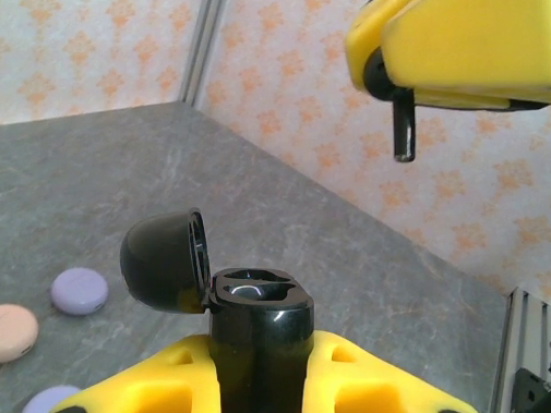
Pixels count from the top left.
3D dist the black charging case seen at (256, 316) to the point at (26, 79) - 27 inches.
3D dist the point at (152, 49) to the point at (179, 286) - 32 inches.
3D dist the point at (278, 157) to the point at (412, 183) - 11 inches.
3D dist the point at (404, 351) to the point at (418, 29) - 18 inches.
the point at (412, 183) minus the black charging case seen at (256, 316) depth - 27 inches.
